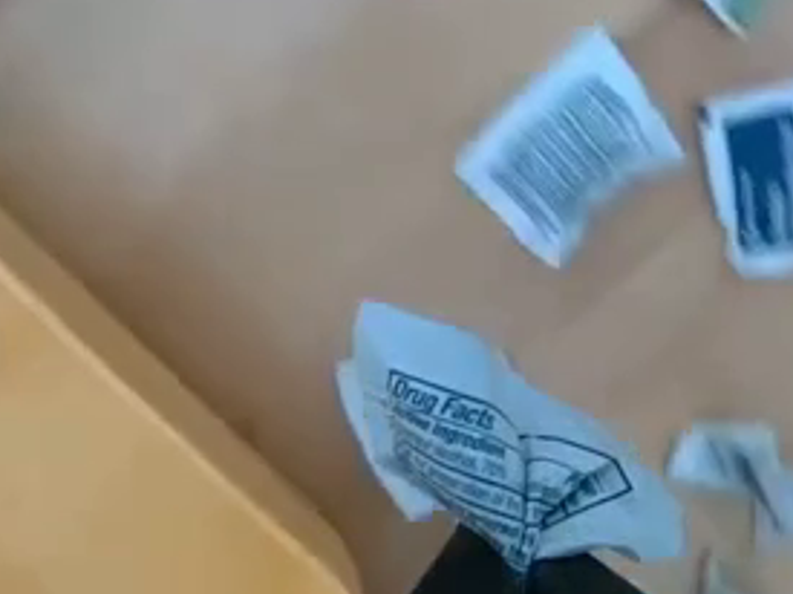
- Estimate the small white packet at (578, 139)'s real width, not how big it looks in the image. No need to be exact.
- Probably around 5 centimeters.
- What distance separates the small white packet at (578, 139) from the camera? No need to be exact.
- 23 centimeters or so.
